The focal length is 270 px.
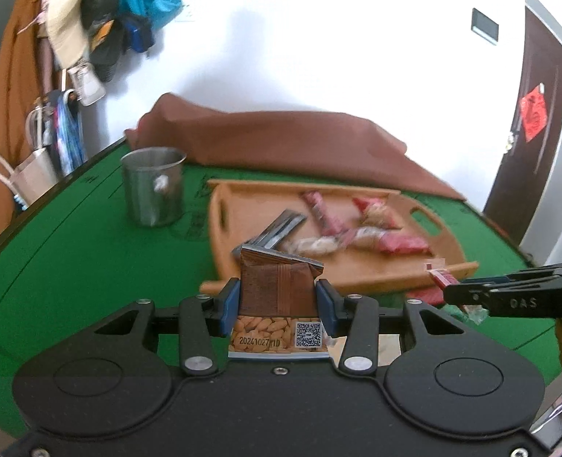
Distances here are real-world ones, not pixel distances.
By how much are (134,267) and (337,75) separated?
98.3cm

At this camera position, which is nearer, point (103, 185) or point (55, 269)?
point (55, 269)

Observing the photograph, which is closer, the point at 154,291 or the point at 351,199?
the point at 154,291

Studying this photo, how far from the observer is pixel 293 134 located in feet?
2.015

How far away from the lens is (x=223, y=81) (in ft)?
2.976

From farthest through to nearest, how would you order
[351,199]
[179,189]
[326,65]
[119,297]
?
[326,65], [351,199], [179,189], [119,297]

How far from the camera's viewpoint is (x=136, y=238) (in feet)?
1.056

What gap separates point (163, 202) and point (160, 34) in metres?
0.895

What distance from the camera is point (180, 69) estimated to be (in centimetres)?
86.1

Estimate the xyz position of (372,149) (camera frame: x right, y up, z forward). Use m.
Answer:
(0.240, 0.206, 0.665)

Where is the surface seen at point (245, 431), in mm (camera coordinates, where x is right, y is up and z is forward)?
(-7, -38, 41)

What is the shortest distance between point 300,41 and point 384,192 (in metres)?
0.716

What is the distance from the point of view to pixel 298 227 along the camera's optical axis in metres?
0.383

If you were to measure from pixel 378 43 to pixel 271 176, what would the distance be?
792 mm

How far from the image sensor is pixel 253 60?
87.2cm

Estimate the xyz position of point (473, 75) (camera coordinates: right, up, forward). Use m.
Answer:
(0.928, 0.722, 0.900)

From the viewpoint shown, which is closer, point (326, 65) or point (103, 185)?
point (103, 185)

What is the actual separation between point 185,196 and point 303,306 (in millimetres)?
362

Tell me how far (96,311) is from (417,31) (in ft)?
4.318

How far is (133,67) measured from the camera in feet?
2.713

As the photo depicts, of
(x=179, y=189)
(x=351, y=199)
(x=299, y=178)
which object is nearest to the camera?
(x=179, y=189)

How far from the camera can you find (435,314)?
82 millimetres

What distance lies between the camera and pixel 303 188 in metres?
0.476
